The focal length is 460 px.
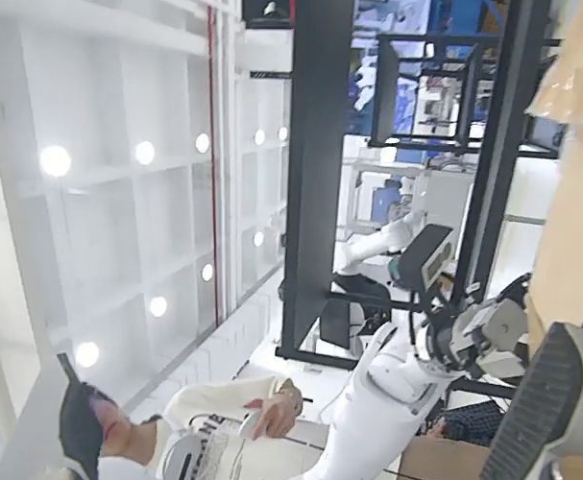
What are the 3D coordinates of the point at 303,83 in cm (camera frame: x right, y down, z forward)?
(1.6, -23.2, 75.5)

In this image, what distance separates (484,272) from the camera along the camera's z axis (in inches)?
29.45

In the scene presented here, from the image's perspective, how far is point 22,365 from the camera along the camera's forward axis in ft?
13.76

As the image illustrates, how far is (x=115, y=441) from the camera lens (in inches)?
39.44

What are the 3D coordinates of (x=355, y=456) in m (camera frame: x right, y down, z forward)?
(0.083, 0.299, 0.591)

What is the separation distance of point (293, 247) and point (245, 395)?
0.46 metres

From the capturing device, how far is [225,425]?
979mm

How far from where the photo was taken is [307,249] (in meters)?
0.84

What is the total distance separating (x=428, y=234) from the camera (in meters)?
0.46

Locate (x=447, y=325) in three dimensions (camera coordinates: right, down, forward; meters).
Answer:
(0.157, 0.094, 0.463)

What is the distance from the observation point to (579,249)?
0.26 meters

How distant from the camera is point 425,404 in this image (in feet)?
1.79

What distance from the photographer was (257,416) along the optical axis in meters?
0.99
